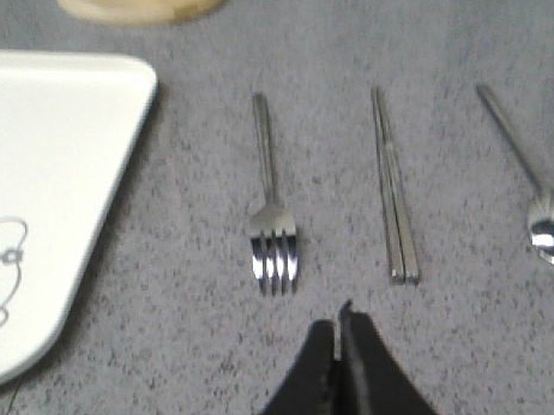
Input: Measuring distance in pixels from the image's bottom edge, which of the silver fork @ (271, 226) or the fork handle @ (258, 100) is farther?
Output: The fork handle
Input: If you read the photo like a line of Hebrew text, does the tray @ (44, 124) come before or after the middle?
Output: After
